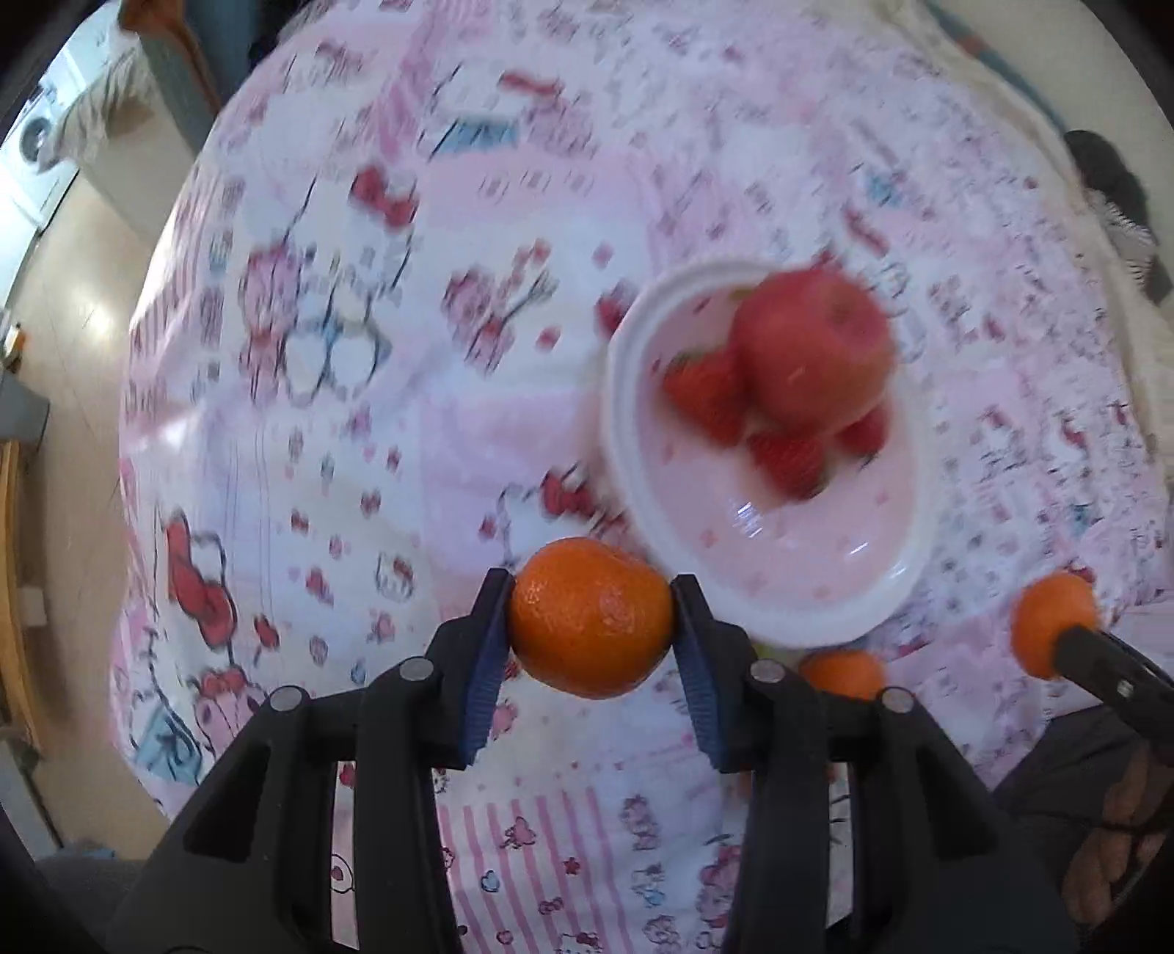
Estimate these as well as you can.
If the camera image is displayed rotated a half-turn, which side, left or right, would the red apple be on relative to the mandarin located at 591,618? Left.
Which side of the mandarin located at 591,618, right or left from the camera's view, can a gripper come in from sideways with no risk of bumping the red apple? Left.
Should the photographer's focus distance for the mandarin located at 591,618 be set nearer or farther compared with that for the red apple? Nearer.
